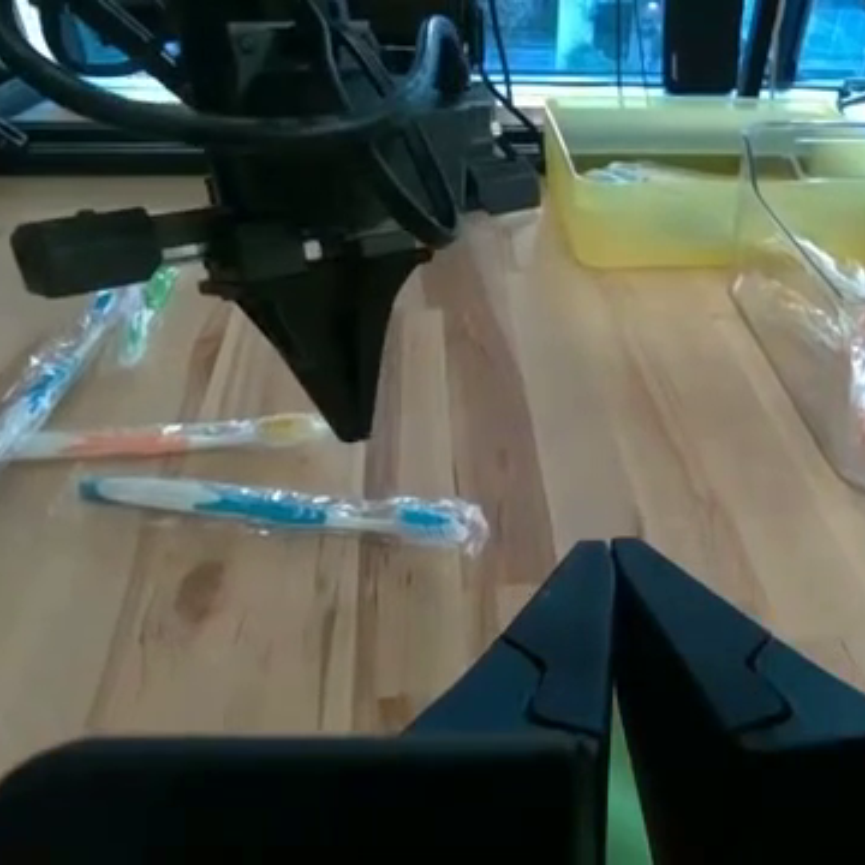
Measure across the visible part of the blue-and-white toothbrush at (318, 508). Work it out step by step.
Real size ≈ 19.1 cm
Opposite edges: (83, 479), (486, 529)
Size in the image = √((486 − 83)² + (529 − 479)²) = 406 px
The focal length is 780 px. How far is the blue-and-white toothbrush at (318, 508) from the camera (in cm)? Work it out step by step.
Distance from the camera = focal length × real size / size in the image = 780 × 19.1 / 406 = 36.7 cm
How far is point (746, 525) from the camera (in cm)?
37.1
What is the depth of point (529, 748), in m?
0.03
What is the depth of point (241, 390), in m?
0.43
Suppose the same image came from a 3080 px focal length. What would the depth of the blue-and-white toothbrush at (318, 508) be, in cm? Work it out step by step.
Distance from the camera = focal length × real size / size in the image = 3080 × 19.1 / 406 = 144.9 cm
